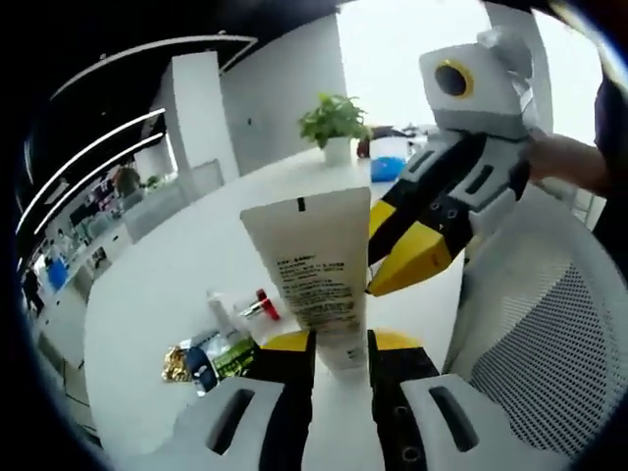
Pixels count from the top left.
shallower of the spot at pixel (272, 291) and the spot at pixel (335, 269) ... the spot at pixel (335, 269)
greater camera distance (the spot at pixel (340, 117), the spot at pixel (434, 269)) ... the spot at pixel (340, 117)
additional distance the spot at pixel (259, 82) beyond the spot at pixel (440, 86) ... 202cm
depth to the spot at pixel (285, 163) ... 120cm
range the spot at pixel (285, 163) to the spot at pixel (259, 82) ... 207cm
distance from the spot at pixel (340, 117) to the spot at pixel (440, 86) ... 86cm
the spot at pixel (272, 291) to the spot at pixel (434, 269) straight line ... 26cm
